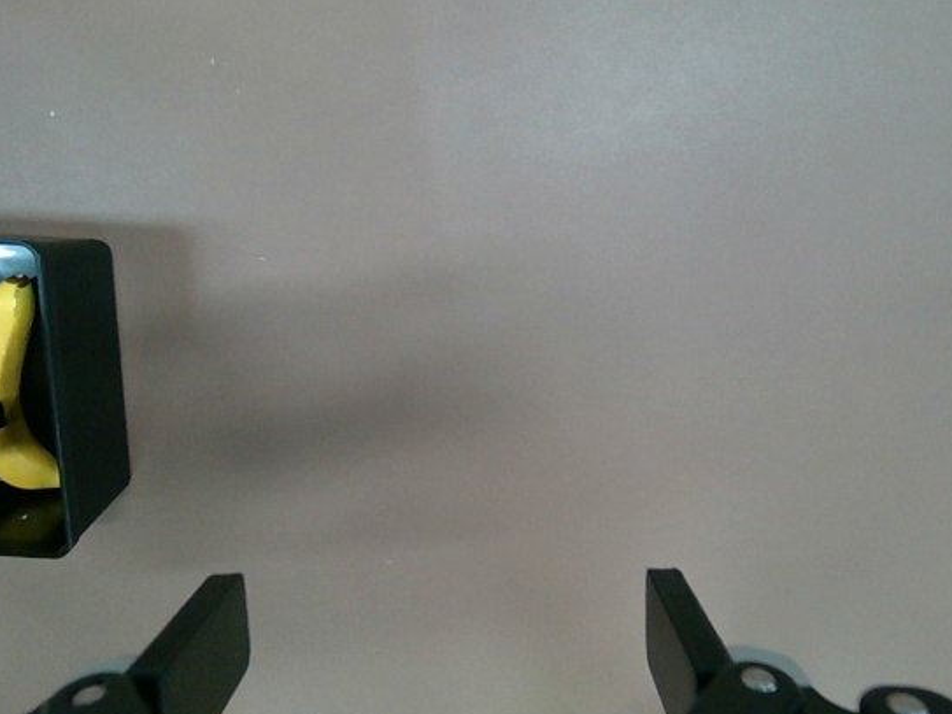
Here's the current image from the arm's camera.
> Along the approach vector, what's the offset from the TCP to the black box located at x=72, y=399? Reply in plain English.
336 mm along the approach axis.
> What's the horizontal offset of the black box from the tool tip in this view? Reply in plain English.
That's 296 mm left.
